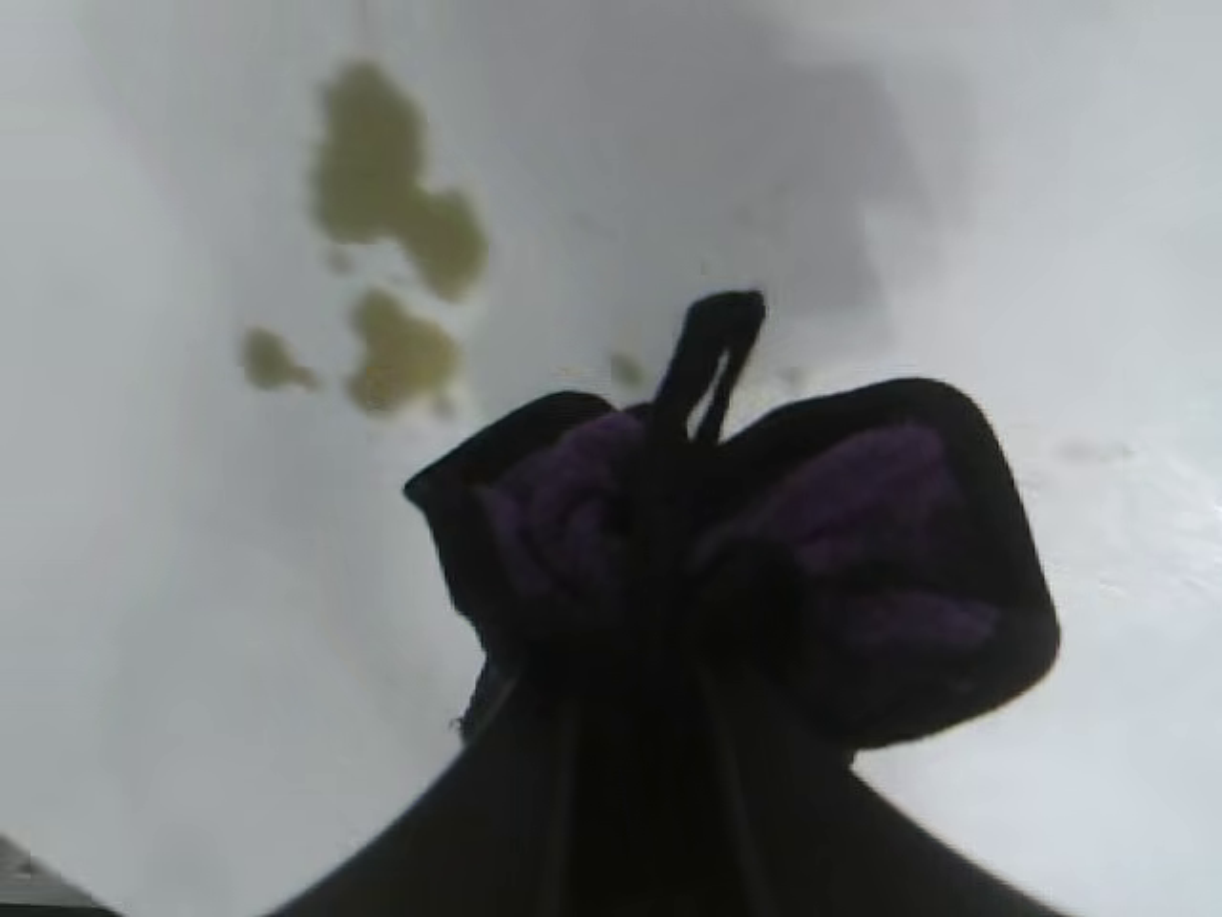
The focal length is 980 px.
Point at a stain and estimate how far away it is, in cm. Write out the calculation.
Location: (371, 199)
Edges: (327, 87), (440, 297)
Size in pixels = √((440 − 327)² + (297 − 87)²) = 238 px
Physical size ≈ 5.0 cm
Distance from the camera = focal length × physical size ÷ size in pixels = 980 × 5.0 ÷ 238 = 20.6 cm
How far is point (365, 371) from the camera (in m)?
0.236
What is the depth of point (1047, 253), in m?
0.189
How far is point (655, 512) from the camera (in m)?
0.124
